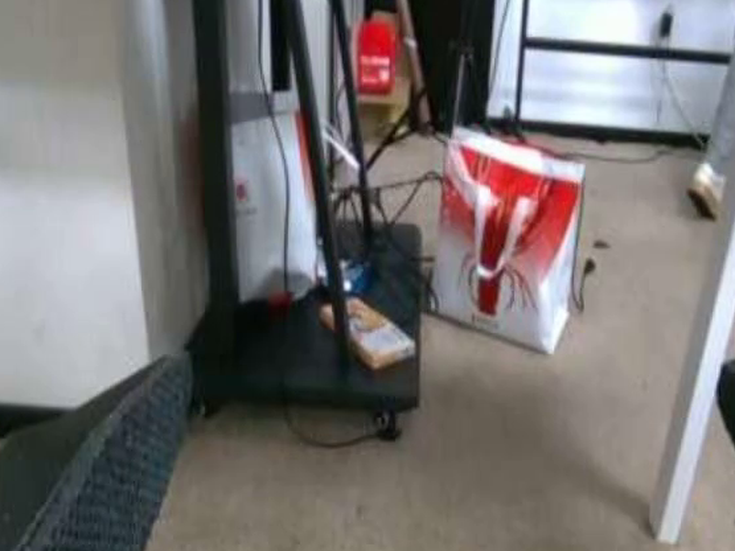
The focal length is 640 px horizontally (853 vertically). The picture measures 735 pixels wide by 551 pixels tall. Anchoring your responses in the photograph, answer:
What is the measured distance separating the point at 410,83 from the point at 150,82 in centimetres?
183.3

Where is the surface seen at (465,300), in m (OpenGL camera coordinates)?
(0.217, -0.045, -1.400)

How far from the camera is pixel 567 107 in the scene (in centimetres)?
288.3

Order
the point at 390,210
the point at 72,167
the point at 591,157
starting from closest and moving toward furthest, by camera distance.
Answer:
the point at 72,167 → the point at 390,210 → the point at 591,157

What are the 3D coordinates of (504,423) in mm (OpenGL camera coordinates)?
(250, -205, -1146)

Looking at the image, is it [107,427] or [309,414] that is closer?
[107,427]

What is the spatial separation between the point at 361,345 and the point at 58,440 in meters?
1.046

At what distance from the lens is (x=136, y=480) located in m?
0.094

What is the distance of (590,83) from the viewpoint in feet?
9.339

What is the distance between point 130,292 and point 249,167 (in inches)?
10.32

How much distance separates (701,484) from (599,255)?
0.867m

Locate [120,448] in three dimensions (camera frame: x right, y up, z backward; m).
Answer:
(-0.035, -0.018, -0.090)

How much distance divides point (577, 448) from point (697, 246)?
1089 mm

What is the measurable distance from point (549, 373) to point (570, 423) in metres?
0.144

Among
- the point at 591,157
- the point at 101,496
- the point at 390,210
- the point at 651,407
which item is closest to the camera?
the point at 101,496

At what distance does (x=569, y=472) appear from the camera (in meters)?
1.042

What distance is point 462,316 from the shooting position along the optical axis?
1420 mm

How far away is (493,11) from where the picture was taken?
2737 mm

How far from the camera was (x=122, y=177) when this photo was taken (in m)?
0.918

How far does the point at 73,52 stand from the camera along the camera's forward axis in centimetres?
87.2

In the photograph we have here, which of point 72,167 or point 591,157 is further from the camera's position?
point 591,157

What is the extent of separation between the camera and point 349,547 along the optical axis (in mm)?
891
